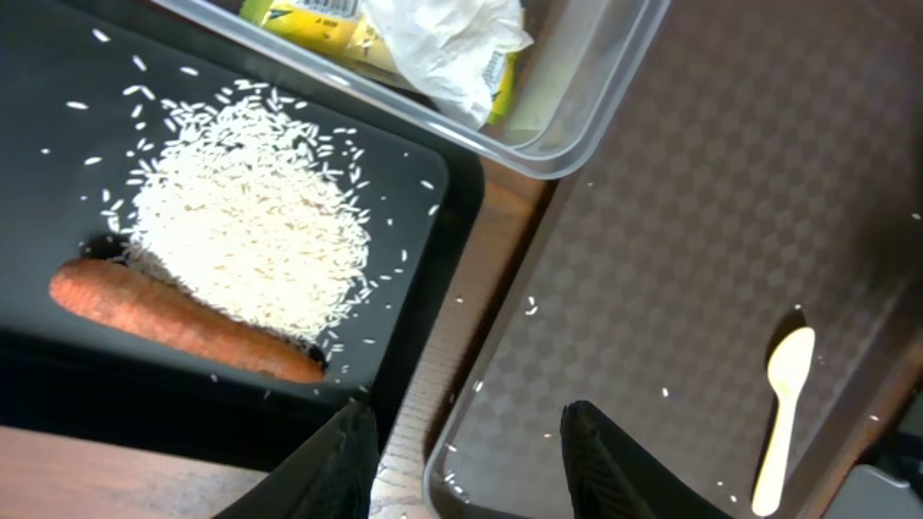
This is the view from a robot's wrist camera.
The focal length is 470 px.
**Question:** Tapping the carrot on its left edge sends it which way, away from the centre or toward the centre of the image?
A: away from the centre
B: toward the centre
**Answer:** B

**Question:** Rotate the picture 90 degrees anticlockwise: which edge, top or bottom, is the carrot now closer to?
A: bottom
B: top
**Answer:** A

